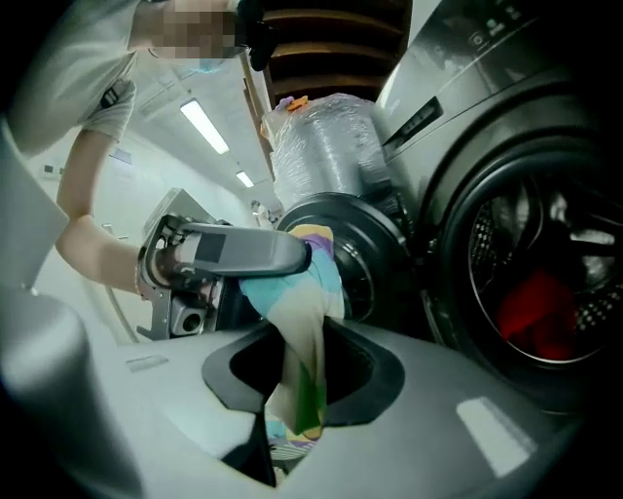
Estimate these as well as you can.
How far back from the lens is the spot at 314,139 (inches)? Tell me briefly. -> The estimated depth of the spot at 314,139 from the camera is 16.9 in.
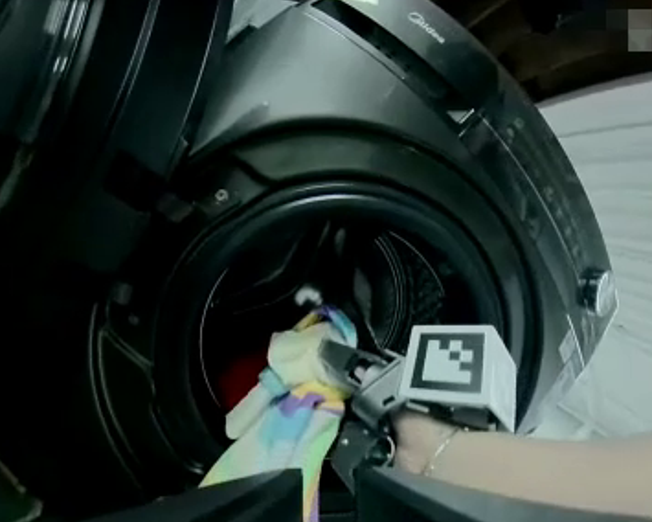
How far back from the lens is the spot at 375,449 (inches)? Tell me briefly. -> The estimated depth of the spot at 375,449 from the camera is 7.2 in.
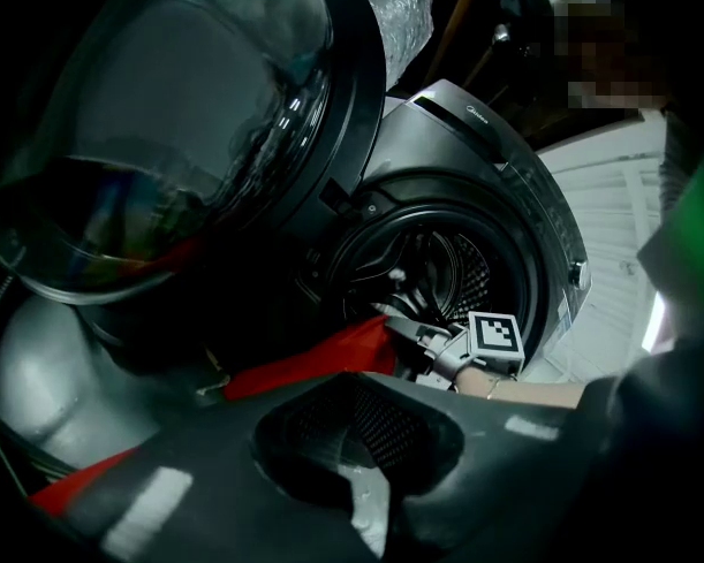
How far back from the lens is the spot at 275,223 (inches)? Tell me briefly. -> The estimated depth of the spot at 275,223 from the camera is 6.9 in.
